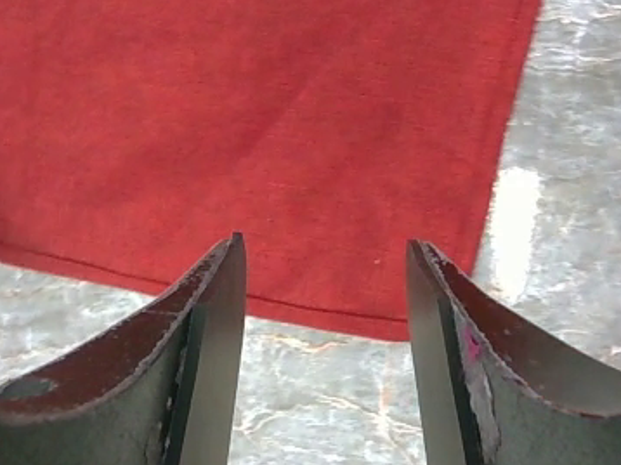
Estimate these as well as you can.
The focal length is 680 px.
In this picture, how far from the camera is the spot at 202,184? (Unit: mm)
It's about 327 mm away.

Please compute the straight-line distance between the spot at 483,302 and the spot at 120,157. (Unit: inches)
That's roughly 10.3 in.

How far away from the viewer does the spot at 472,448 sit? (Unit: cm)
I'd say 8.4 cm.

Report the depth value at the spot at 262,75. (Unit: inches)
Close to 12.2 in.

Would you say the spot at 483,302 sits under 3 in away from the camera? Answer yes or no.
no

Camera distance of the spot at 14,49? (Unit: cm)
Roughly 33.2 cm from the viewpoint.

